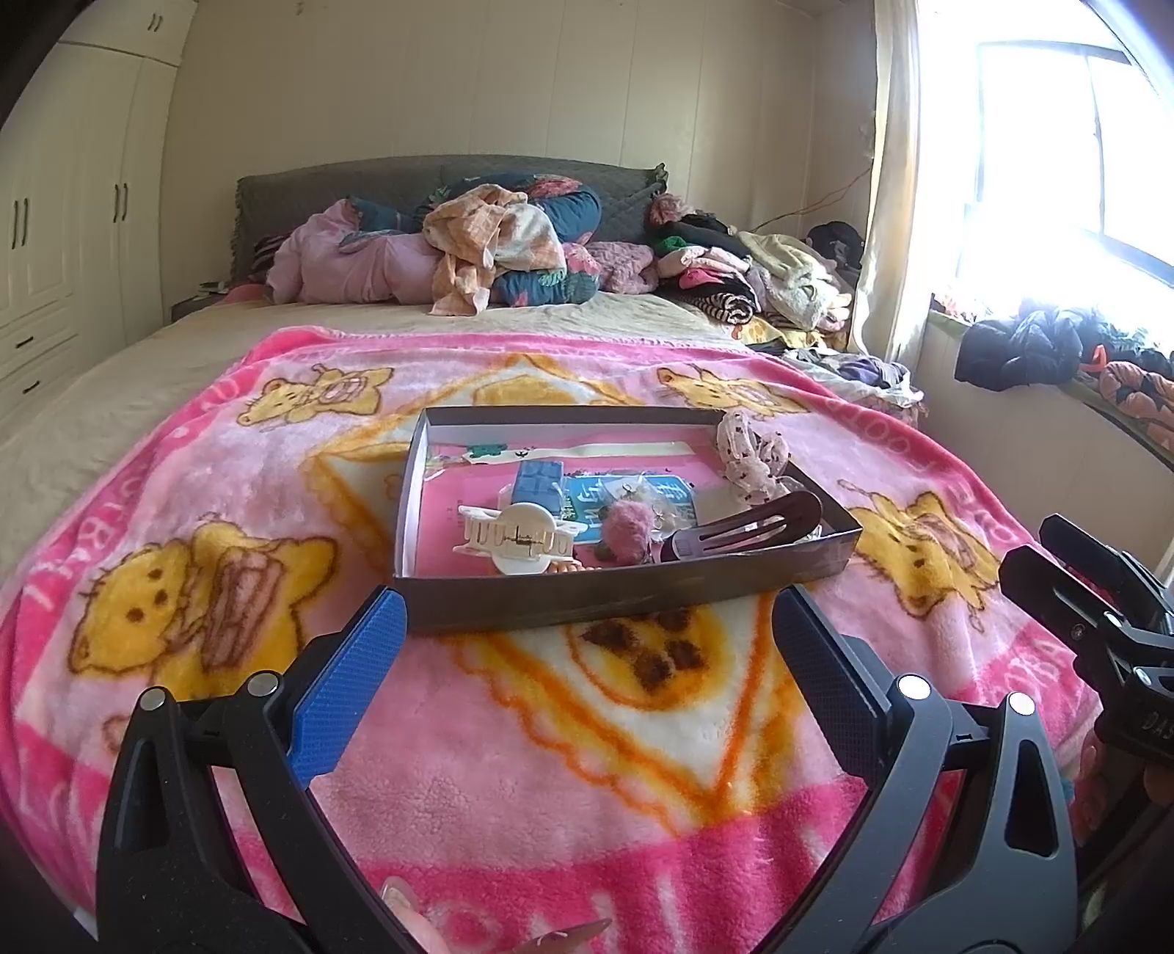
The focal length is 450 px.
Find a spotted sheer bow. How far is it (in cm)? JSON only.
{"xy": [749, 456], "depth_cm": 32.1}
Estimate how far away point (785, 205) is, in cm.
216.7
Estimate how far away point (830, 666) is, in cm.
7.4
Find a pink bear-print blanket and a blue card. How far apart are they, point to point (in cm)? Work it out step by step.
Pink bear-print blanket: pixel (514, 734), depth ≈ 17.5 cm
Blue card: pixel (536, 485), depth ≈ 27.5 cm
Gap in the image plane ≈ 10.9 cm
Depth gap = 27.5 - 17.5 = 10.0 cm
Total distance = sqrt(gap in the image plane^2 + depth gap^2) = sqrt(10.9^2 + 10.0^2) = 14.8 cm
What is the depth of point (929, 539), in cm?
31.1
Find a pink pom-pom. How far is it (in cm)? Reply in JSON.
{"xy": [628, 525], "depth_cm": 26.8}
